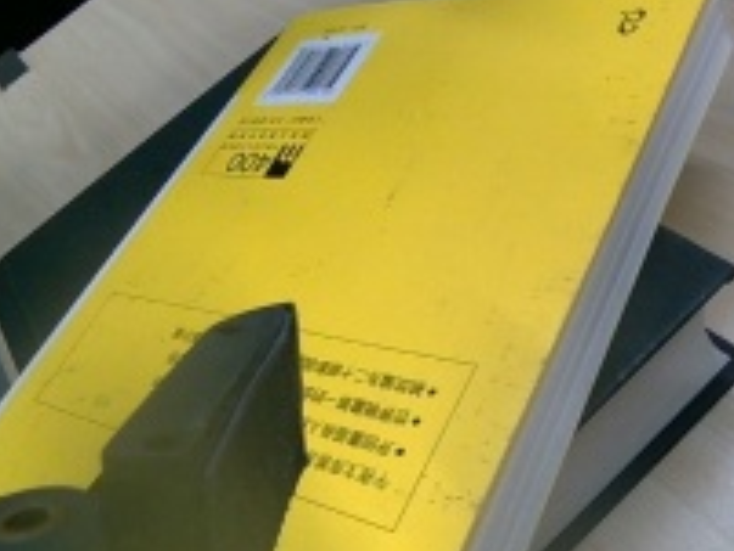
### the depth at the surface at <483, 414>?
143 mm.

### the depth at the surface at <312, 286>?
188 mm.

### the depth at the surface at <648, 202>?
166 mm.

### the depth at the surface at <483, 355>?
150 mm.

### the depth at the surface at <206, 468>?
71 mm.

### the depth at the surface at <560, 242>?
157 mm.

